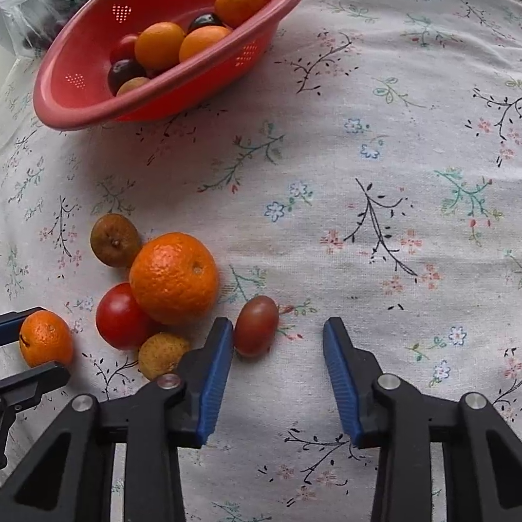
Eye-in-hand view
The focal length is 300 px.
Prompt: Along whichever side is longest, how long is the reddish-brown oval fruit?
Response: 2.8 cm.

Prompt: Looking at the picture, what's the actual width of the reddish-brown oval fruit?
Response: 1.7 cm.

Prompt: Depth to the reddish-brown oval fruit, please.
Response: 11.8 cm.

